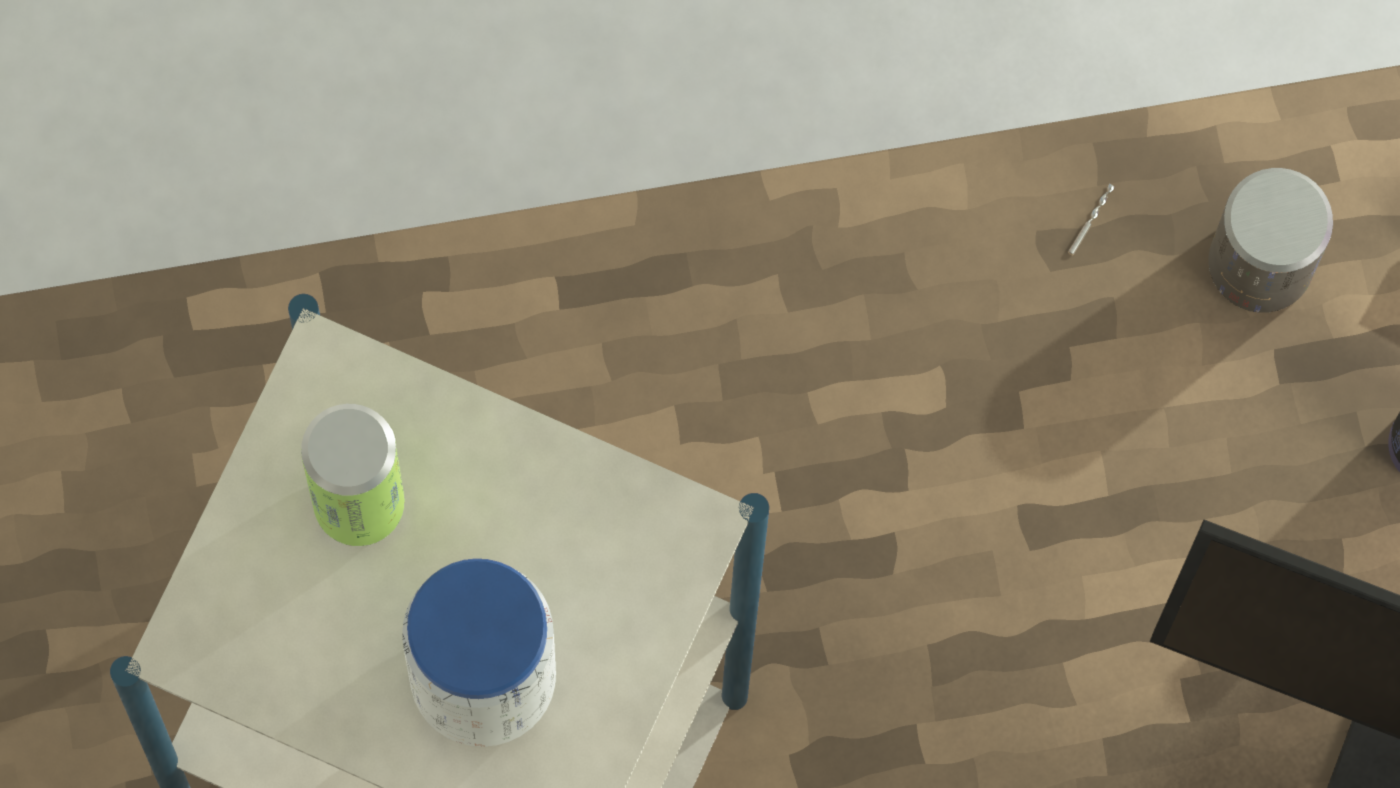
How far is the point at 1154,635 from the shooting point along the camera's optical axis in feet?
11.74

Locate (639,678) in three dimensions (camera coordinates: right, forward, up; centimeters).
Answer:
(-3.5, 314.8, -16.5)

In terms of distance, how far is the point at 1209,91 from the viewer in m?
4.65

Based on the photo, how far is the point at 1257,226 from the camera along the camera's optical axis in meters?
3.69

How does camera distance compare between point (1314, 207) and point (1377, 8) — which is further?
point (1377, 8)

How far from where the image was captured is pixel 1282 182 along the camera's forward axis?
12.117 ft

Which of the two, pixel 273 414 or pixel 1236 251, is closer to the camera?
pixel 273 414

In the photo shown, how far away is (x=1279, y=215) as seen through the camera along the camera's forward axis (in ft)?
12.10

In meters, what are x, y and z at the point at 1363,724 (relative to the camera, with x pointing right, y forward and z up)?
(0.438, 3.586, -0.218)

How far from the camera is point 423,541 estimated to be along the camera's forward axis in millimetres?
3167

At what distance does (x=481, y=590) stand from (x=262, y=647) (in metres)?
0.19

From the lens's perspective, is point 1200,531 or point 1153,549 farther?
point 1153,549

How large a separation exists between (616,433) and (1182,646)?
43.9 cm

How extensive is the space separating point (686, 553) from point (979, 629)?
595 millimetres

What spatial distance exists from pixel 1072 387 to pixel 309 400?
0.76 metres

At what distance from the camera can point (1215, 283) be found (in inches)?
148.85

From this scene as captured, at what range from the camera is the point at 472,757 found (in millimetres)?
3135
